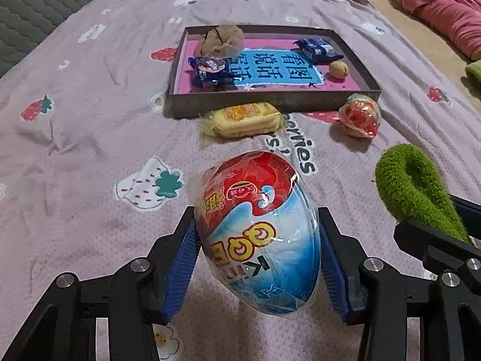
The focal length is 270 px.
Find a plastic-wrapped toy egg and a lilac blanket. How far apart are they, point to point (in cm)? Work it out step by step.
Plastic-wrapped toy egg: at (258, 227), depth ≈ 8.9 cm
Lilac blanket: at (56, 190), depth ≈ 22.5 cm
Difference across the image ≈ 22.0 cm
Depth difference = 22.5 - 8.9 = 13.6 cm
Distance = √(difference across the image² + depth difference²) = √(22.0² + 13.6²) = 25.9 cm
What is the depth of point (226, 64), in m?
0.388
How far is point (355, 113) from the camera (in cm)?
29.9
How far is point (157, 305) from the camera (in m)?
0.063
